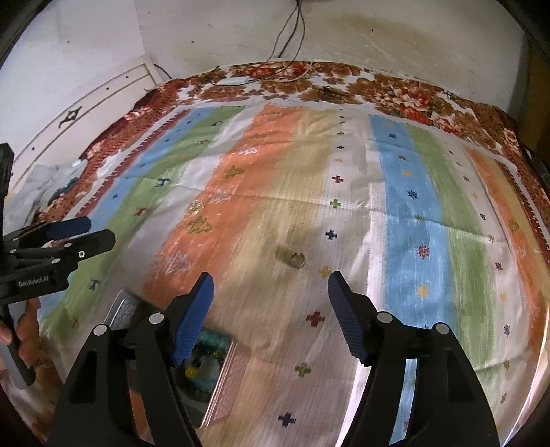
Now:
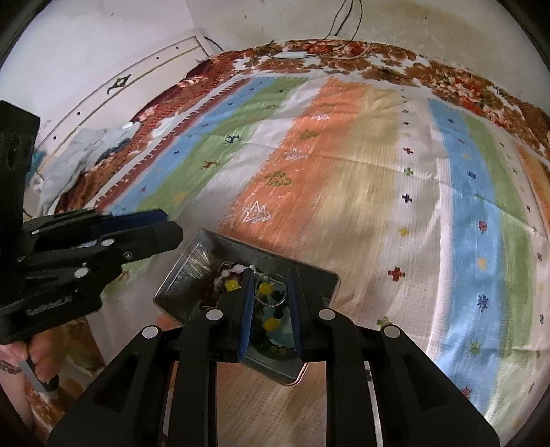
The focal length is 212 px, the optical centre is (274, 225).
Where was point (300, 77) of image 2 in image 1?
[238, 106]
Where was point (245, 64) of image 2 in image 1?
[188, 93]
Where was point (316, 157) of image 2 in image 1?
[239, 197]
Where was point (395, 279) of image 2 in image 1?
[314, 324]
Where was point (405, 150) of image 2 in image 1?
[334, 178]
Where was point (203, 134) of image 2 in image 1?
[138, 176]
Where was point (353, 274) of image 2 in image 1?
[269, 322]
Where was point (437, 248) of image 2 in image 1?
[364, 285]
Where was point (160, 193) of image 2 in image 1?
hidden
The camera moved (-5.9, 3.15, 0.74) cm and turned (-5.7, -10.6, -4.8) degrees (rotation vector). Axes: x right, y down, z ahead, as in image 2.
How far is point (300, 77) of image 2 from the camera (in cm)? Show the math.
Same point in image 1: (238, 106)
Lens distortion: too large to triangulate
Depth by eye ≈ 56.8 cm
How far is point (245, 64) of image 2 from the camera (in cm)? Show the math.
Same point in image 1: (188, 93)
Lens distortion: too large to triangulate
Depth by eye ≈ 75.6 cm
